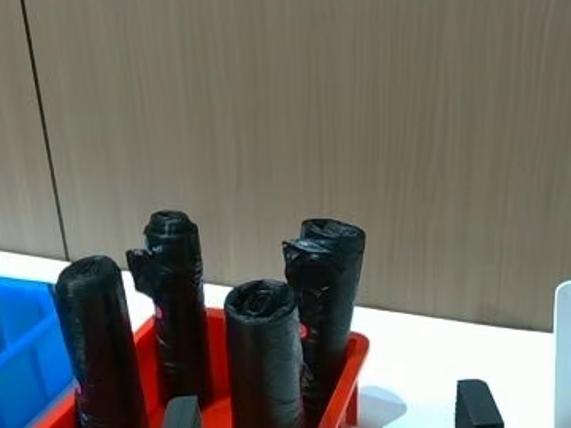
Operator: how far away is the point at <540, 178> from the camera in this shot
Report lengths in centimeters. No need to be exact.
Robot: 54
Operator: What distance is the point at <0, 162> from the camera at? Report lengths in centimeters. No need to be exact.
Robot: 74
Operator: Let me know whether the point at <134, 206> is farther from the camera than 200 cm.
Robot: No.
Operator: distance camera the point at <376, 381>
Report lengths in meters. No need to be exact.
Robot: 0.53
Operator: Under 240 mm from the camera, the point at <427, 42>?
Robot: No.
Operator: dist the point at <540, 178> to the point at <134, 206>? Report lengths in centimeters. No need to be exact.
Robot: 42
